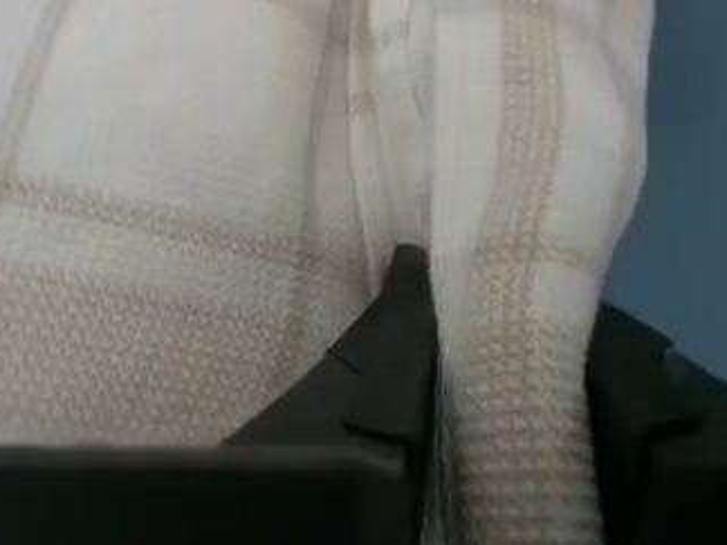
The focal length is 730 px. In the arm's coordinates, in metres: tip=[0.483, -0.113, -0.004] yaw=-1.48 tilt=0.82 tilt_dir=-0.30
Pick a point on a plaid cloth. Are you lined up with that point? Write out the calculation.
Plaid cloth: pixel (155, 34)
Where the gripper would land if lowered vertically: (470, 304)
Gap right in the image ≈ -0.051 m
Gap up in the image ≈ 0.039 m
Image right, in the arm's axes = (cos(yaw), sin(yaw)) = (cos(-1.48), sin(-1.48)) = (0.091, -0.996)
Image up, in the arm's axes = (-sin(yaw), cos(yaw)) = (0.996, 0.091)
Move = gap right · image right + gap up · image up = -0.051 · (0.091, -0.996) + 0.039 · (0.996, 0.091) = (0.034, 0.054) m
New position = tip + move = (0.483, -0.113) + (0.034, 0.054) = (0.517, -0.059) m
Distance to move = √(0.034² + 0.054²) = 0.064 m
Lined up (within 0.02 m)? 0.064 ≥ 0.02, so no
